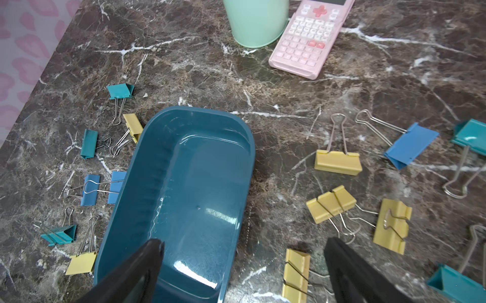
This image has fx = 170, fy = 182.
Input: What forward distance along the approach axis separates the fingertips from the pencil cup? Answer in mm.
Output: 263
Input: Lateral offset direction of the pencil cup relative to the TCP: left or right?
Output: right
